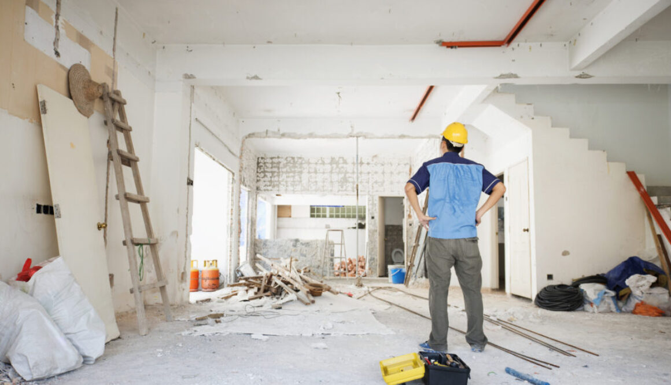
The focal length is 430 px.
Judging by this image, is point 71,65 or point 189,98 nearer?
point 71,65

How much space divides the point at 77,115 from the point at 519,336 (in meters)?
4.26

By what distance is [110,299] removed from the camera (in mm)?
3494

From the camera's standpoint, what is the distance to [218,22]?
15.8 feet

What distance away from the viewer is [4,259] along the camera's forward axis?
2.93m

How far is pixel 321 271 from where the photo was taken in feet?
36.3

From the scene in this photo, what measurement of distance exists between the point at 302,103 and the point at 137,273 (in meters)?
4.80

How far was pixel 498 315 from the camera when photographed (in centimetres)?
475

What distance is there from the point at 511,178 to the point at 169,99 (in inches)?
209

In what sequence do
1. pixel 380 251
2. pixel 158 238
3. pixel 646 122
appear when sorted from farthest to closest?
pixel 380 251 → pixel 646 122 → pixel 158 238

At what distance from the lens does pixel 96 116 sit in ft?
13.4

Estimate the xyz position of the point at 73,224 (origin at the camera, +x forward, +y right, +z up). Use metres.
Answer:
(3.30, -2.02, -0.24)

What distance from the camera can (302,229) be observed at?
19031mm

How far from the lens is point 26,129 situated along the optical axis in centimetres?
318

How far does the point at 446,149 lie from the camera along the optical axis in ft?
10.7

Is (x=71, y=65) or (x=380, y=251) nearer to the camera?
(x=71, y=65)

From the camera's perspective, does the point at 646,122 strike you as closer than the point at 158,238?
No

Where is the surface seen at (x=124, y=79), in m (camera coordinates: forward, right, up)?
(4.59, -2.26, 1.21)

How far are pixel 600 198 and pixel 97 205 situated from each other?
20.5 ft

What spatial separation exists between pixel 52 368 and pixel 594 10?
559 cm

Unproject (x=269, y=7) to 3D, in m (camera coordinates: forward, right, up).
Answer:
(4.48, -0.69, 1.93)

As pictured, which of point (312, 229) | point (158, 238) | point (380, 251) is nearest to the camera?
point (158, 238)

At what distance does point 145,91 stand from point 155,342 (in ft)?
10.1
